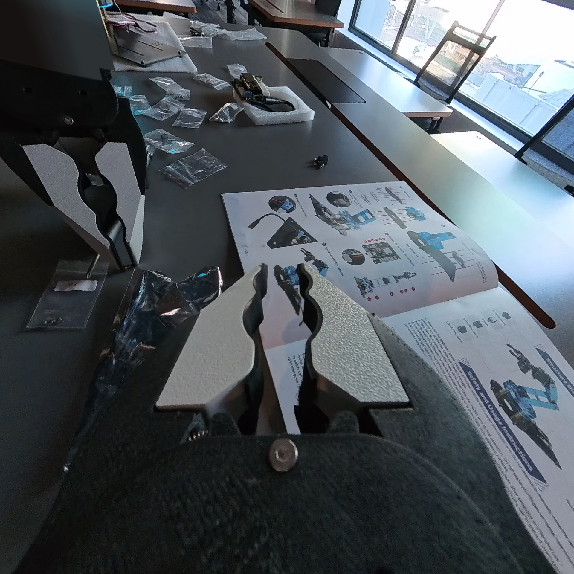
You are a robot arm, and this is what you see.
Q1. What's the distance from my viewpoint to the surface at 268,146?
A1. Roughly 37.9 cm.

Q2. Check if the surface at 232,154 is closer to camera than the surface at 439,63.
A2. Yes.

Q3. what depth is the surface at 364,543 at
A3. Around 3.9 cm.

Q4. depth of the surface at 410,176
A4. 39.6 cm from the camera.

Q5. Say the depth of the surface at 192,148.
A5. That's 34.8 cm.

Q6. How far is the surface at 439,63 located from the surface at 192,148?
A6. I'd say 284.8 cm.

